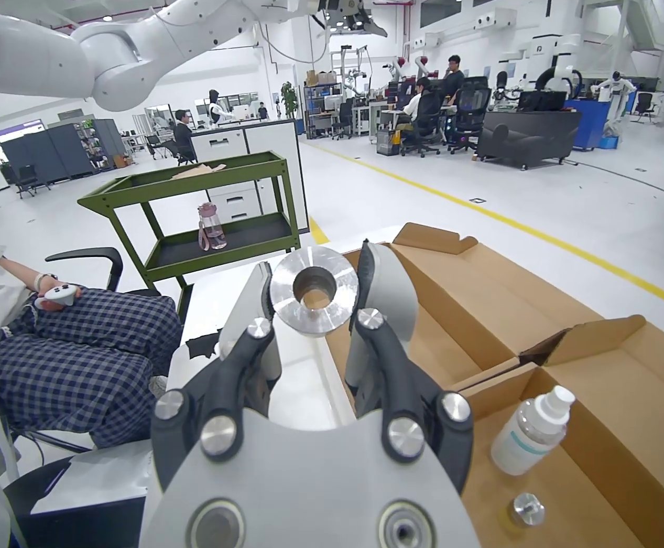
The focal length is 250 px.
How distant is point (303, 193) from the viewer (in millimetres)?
1999

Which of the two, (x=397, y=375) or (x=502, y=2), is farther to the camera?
(x=502, y=2)

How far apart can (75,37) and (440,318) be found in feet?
2.375

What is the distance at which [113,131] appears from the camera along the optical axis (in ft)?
15.936

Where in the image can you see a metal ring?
(315, 297)

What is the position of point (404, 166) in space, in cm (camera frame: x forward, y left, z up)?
(365.1, -106.5, 159.7)

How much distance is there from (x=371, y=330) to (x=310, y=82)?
697.4 cm

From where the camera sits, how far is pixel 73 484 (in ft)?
1.531

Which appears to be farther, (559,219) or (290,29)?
(290,29)

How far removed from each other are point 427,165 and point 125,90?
152.05 inches

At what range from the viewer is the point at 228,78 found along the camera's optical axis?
546.0 cm

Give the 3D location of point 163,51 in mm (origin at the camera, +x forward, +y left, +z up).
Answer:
(371, 286, 376)

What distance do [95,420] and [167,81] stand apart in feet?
24.401

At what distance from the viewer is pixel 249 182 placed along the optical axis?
182.5 cm

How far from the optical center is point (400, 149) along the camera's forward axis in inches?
173.67

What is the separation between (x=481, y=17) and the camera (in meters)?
4.820

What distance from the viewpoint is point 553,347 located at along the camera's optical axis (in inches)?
11.18

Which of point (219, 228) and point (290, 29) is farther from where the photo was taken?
point (290, 29)
